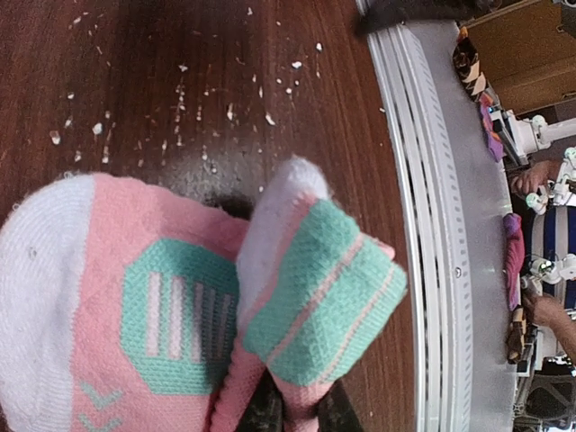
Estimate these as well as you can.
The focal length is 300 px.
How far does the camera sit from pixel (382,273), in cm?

About 7.2 centimetres

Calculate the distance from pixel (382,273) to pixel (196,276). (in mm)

About 53 millimetres

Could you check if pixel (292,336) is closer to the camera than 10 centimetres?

Yes

